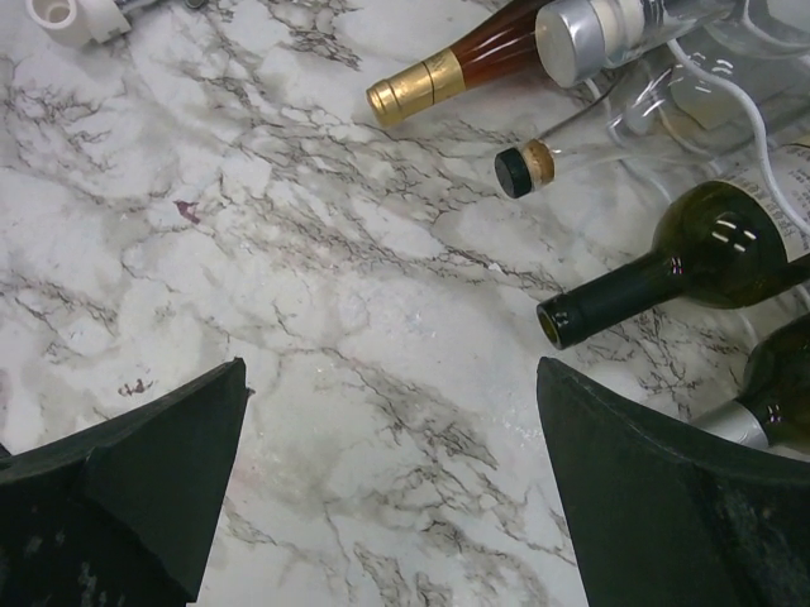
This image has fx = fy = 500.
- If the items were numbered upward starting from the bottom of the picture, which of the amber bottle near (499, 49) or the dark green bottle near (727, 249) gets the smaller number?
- The dark green bottle.
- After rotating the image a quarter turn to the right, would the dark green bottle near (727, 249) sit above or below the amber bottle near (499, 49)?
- Below.
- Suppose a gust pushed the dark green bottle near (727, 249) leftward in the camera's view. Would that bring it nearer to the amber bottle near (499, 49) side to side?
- Yes.
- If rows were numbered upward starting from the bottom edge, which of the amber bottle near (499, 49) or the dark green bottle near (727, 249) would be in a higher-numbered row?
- The amber bottle.
